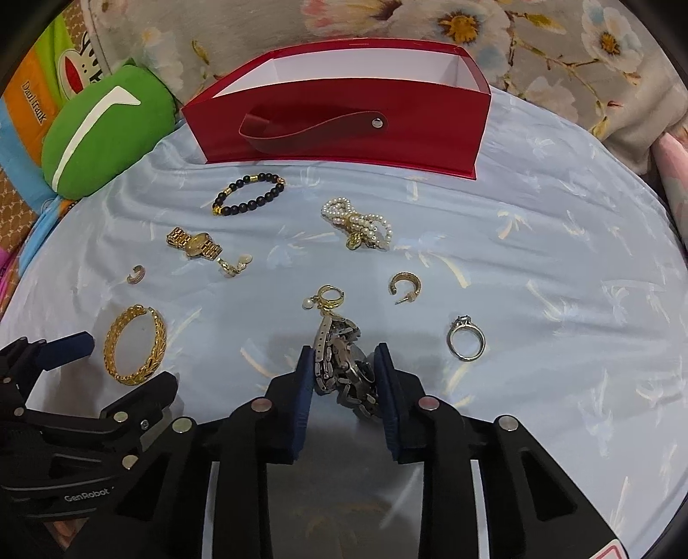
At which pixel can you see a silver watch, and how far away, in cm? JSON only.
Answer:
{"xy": [344, 366], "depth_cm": 11.8}

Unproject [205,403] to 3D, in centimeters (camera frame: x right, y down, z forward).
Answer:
(-7.3, 6.0, 11.5)

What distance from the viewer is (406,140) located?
21.5 centimetres

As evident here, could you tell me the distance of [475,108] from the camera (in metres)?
0.163

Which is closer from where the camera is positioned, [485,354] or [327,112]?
[485,354]

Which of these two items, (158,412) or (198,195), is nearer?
(158,412)

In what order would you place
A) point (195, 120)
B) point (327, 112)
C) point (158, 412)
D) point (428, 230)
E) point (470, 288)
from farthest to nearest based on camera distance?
point (195, 120)
point (327, 112)
point (428, 230)
point (470, 288)
point (158, 412)

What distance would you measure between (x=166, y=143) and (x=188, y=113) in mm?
202

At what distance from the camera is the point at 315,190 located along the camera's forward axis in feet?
0.717

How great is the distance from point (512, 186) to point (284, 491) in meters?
0.306

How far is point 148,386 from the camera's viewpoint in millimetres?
99

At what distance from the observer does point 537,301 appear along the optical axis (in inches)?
5.53

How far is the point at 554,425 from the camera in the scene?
0.308 feet

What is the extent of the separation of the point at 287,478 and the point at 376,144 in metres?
0.265

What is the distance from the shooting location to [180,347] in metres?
0.135

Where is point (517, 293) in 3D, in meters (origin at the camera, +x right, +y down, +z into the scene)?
(0.110, 0.003, 0.145)

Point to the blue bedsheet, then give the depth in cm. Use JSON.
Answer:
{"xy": [559, 257], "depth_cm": 16.3}

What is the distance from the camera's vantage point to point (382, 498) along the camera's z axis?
8.7cm

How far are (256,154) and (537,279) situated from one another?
303 mm
